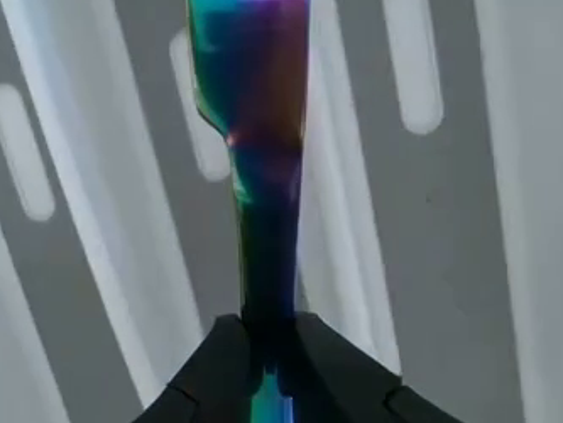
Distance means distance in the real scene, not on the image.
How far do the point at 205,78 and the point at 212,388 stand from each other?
45mm

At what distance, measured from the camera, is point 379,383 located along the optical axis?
77mm

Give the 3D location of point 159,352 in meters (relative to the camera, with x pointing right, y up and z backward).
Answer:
(-0.034, -0.039, -0.147)

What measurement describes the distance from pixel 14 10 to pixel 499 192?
0.135 m

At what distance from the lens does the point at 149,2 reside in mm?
131

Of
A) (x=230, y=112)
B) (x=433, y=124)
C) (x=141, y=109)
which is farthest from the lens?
(x=433, y=124)

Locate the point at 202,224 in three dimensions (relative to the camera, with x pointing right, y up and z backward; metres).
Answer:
(-0.021, -0.003, -0.143)

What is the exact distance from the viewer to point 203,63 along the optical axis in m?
0.082

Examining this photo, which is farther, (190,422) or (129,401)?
(129,401)

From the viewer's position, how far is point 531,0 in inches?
6.04

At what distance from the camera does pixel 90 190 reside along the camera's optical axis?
0.133 metres

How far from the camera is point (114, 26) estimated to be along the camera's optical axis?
0.427 ft

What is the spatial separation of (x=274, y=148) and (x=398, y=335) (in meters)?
0.105

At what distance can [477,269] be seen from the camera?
16.7 cm

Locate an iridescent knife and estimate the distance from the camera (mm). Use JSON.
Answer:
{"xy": [252, 142], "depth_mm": 86}

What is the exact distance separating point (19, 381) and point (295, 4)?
0.122 meters

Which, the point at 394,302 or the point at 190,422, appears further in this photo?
the point at 394,302

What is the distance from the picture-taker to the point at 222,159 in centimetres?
13.9
